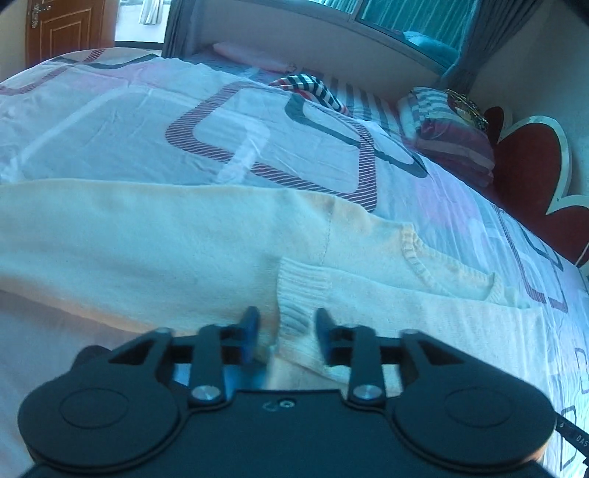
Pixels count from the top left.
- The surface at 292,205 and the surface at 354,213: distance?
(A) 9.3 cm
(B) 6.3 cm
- B
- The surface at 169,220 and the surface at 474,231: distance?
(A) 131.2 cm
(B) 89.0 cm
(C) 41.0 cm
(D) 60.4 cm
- C
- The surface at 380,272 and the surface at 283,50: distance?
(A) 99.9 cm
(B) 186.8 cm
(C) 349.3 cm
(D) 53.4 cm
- B
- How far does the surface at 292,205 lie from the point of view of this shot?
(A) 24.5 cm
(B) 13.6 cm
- A
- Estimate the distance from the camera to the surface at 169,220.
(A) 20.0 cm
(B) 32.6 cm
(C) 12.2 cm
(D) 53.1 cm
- A
